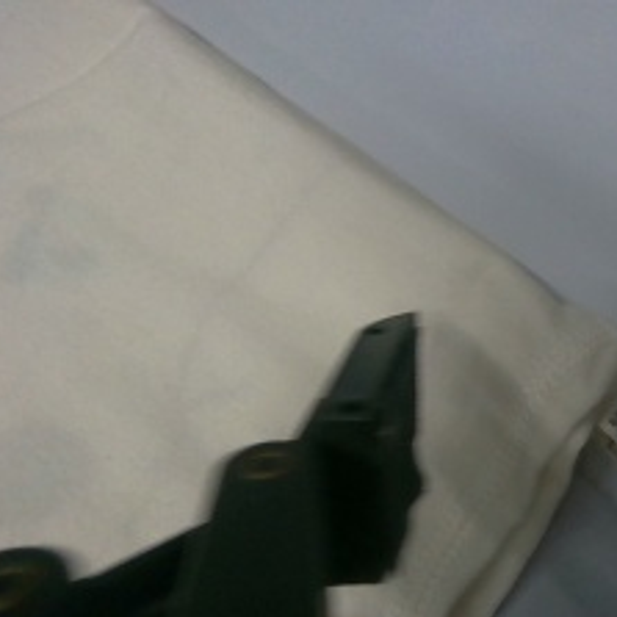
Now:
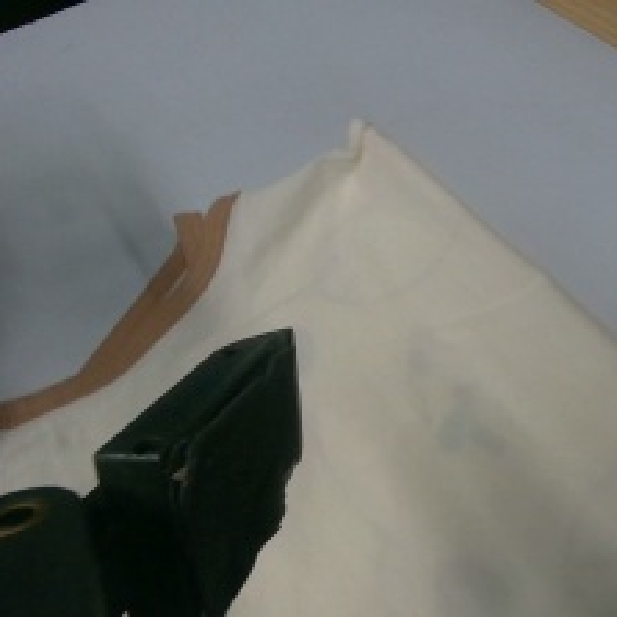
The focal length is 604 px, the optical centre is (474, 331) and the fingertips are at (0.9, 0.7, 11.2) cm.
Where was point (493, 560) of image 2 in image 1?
[64, 416]
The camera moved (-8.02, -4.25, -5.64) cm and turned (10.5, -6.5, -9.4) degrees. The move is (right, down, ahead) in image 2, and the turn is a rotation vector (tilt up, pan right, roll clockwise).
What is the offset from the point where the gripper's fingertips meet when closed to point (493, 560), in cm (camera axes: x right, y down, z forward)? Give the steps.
In image 1: (64, 416)
Lens distortion: small
Without the rotation = (64, 416) rotated by (-10.5, 6.5, 9.4) degrees = (130, 461)
Disparity in x = 130 − 493 = -363 px
Pixels from centre = 130 − 474 = -344 px
Depth = (focal length × move right − pixels from centre × move ahead) ÷ disparity = (604 × (-8.02) − (-344) × (-5.64)) ÷ (-363) = (-4844.08 − 1940.16) ÷ (-363) = -6784.24 ÷ (-363) = 18.7 cm
Right of the camera = (x − centre x) × depth ÷ focal length = (493 − 474) × 18.7 ÷ 604 = 0.6 cm
Down from the camera = (y − centre y) × depth ÷ focal length = (560 − 331) × 18.7 ÷ 604 = 7.1 cm
From the fingertips = (right, down, depth) − fingertips = (0.6, 7.1, 18.7) − (0.9, 0.7, 11.2) = (-0.3, 6.4, 7.5) cm
If I closed now, would that point be between the fingertips? no
